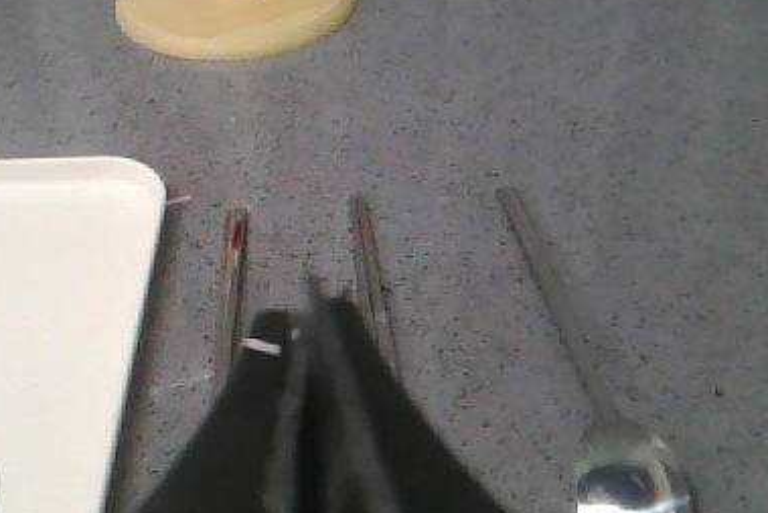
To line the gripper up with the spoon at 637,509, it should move 0.104m to the right and 0.157m down.
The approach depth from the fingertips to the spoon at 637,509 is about 0.155m.
